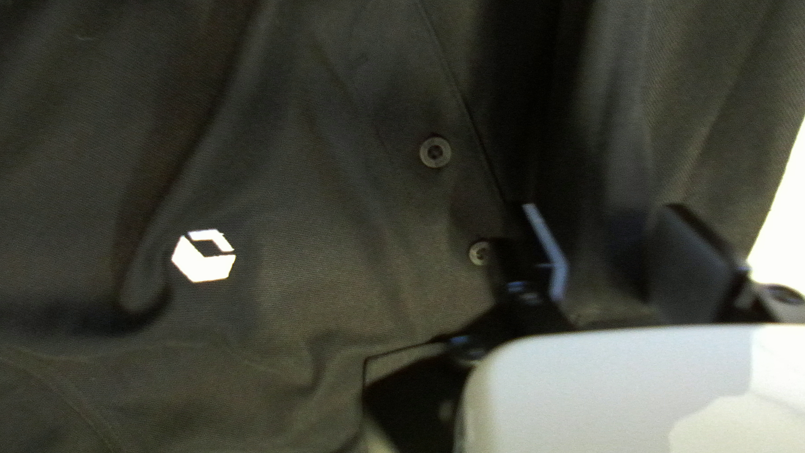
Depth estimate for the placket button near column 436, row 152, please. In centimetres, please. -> 17.1
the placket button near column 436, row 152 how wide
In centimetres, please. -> 1.2
